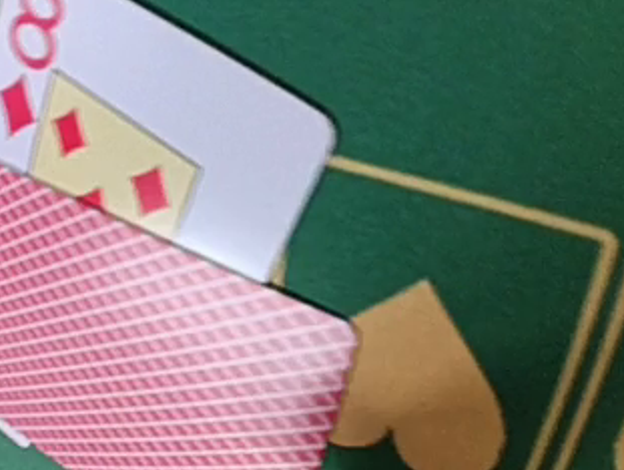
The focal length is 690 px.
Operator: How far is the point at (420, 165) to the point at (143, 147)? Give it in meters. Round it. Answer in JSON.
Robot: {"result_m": 0.04}
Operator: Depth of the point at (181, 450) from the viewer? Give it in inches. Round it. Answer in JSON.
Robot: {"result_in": 5}
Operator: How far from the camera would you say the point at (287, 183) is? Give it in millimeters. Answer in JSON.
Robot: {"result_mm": 91}
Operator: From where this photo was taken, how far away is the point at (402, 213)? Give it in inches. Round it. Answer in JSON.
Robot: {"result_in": 3}
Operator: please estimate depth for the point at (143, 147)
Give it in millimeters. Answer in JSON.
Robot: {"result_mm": 100}
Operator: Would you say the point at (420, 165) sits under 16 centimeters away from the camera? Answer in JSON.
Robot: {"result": true}
